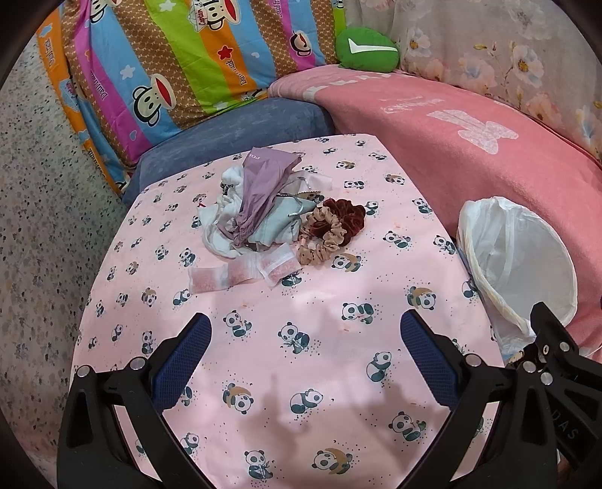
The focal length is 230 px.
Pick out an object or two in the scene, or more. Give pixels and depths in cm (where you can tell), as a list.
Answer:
- purple wrapper (260,184): 26.7 cm
- blue cushion (233,132): 68.7 cm
- panda-print table (301,376): 20.4 cm
- green pillow (367,49)
- striped cartoon quilt (169,68)

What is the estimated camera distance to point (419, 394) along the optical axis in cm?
16.9

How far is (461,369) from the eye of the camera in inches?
2.39

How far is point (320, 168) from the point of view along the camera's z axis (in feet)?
1.396

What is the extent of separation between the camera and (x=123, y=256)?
0.367 meters

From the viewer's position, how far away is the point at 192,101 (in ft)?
2.458

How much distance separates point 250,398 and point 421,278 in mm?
233

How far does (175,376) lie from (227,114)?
1056mm

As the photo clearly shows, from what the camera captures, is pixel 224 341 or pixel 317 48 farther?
pixel 317 48

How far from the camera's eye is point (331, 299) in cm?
25.4

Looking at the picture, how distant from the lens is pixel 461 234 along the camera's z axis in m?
0.264

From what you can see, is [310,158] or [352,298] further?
[310,158]

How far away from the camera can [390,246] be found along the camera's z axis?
0.285m

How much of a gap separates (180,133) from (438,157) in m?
0.963

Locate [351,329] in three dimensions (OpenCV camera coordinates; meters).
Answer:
(0.048, 0.087, 0.229)

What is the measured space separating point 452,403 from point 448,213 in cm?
51.5

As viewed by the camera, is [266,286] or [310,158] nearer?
[266,286]

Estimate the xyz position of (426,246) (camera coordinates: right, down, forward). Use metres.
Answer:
(0.158, 0.000, 0.276)
